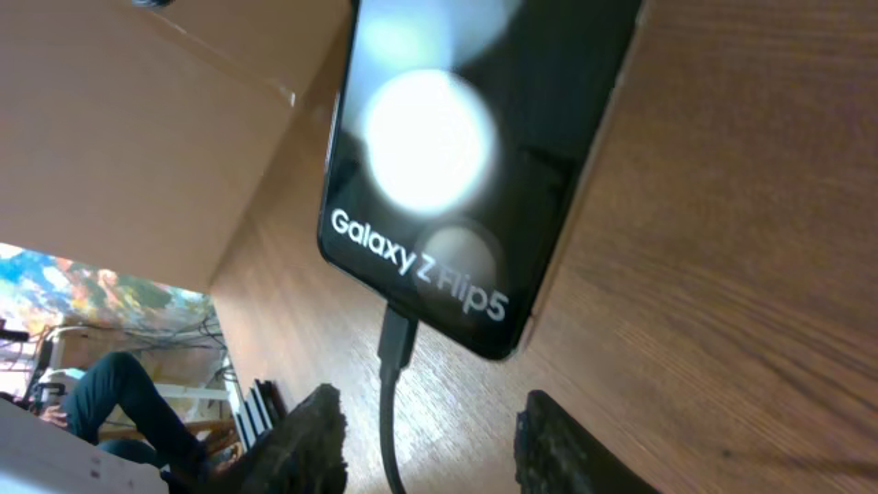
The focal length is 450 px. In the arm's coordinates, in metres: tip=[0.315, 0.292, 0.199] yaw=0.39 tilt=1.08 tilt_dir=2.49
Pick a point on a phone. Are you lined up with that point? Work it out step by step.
Phone: at (480, 77)
Where the gripper would land if lowered vertically: (704, 437)
Offset right in the image ≈ 0.028 m (measured in the arm's xy plane; from this camera angle, the point appears left of the landing spot)
Offset up in the image ≈ 0.064 m
Image right, in the arm's axes = (cos(yaw), sin(yaw)) = (cos(0.39), sin(0.39)) = (0.925, 0.380)
Image up, in the arm's axes = (-sin(yaw), cos(yaw)) = (-0.380, 0.925)
Move = offset right × image right + offset up × image up = 0.028 × (0.925, 0.380) + 0.064 × (-0.380, 0.925) = (0.002, 0.070) m
Target = tip + move = (0.315, 0.292) + (0.002, 0.070) = (0.317, 0.362) m
Length of the move = √(0.002² + 0.070²) = 0.070 m
Lined up (within 0.02 m)? 0.070 ≥ 0.02, so no
